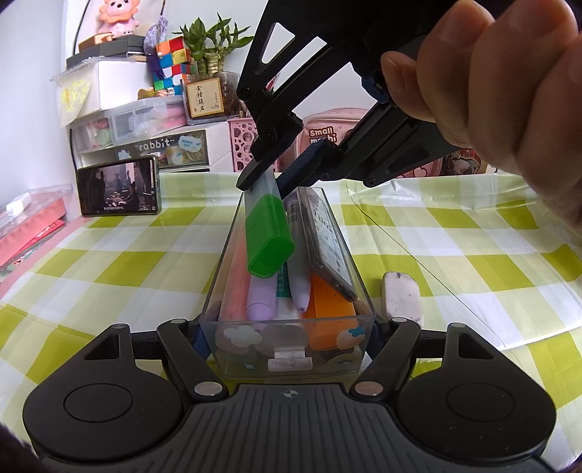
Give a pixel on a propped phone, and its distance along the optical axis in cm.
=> (x=118, y=187), 30.6 cm
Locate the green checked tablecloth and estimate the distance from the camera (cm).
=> (x=109, y=262), 21.9 cm
